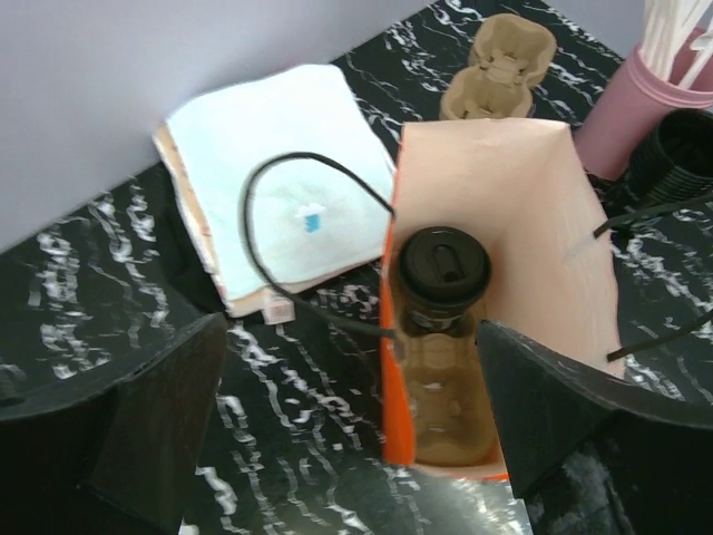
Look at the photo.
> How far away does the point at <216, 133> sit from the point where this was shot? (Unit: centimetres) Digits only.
53.2
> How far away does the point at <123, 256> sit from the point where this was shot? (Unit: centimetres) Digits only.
53.8
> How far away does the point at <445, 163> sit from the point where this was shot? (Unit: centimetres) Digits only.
32.6
